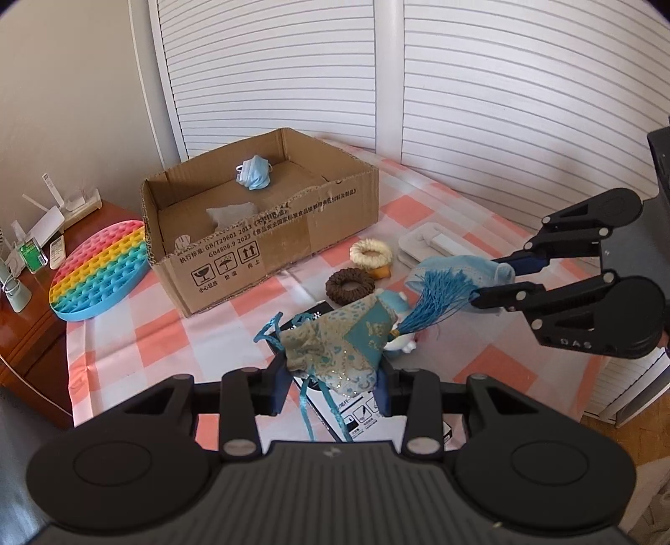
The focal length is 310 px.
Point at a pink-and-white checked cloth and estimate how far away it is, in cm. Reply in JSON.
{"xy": [136, 345], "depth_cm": 27.4}
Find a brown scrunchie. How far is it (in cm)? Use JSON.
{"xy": [368, 281], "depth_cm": 30.3}
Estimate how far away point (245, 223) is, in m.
0.27
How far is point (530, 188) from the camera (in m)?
0.43
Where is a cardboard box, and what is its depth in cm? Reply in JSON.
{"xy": [322, 193], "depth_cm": 30.3}
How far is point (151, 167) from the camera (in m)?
0.88
